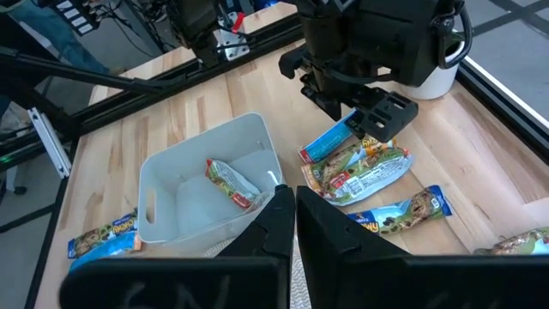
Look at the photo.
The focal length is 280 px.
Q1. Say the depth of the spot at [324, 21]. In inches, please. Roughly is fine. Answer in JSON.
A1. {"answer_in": 10}

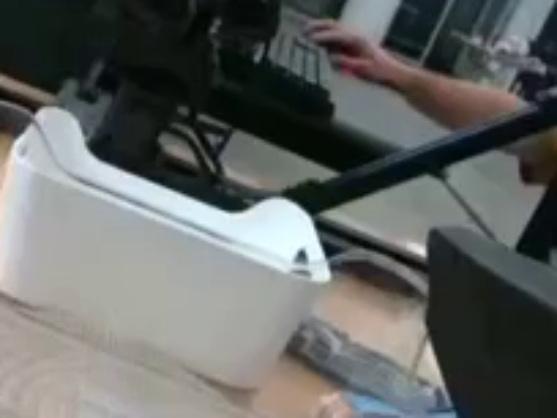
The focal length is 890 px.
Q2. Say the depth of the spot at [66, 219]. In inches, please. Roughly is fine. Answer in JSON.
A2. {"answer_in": 19}

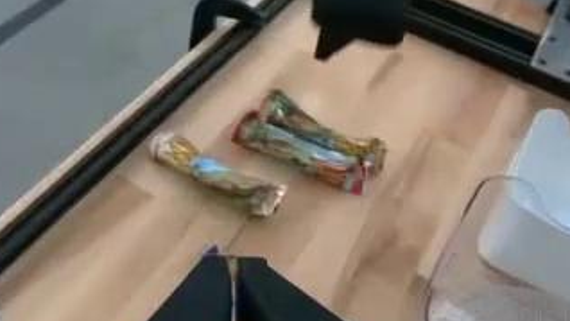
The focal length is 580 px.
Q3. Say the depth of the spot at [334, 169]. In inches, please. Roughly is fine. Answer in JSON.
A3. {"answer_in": 22}

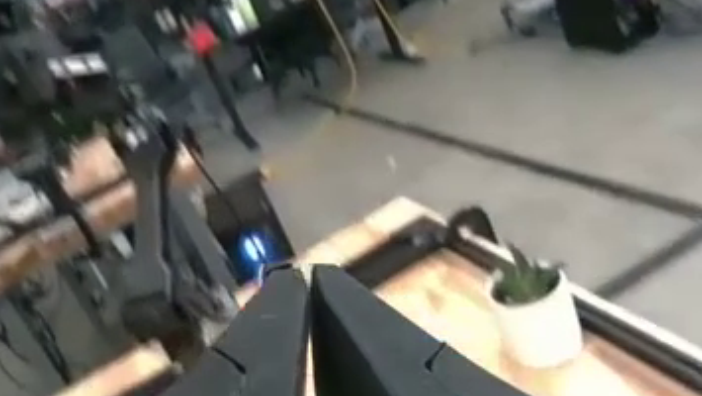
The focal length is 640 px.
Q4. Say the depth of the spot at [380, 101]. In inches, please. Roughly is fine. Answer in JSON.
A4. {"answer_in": 178}

